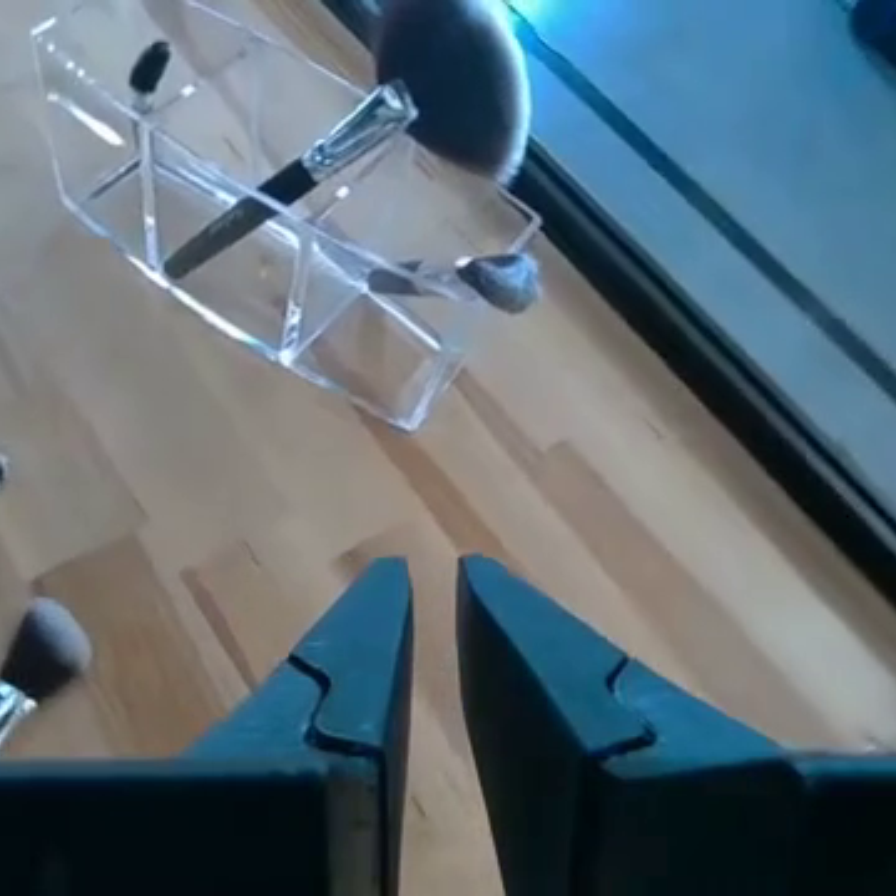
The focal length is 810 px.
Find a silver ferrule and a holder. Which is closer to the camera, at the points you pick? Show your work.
Silver ferrule: pixel (384, 113), depth ≈ 27.4 cm
Holder: pixel (185, 145), depth ≈ 35.8 cm
Depths: 27.4 < 35.8
Closer: silver ferrule
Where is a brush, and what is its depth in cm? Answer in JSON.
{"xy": [46, 655], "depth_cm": 24.0}
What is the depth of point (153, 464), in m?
0.287
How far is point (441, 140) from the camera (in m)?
0.273
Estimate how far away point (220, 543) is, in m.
0.277
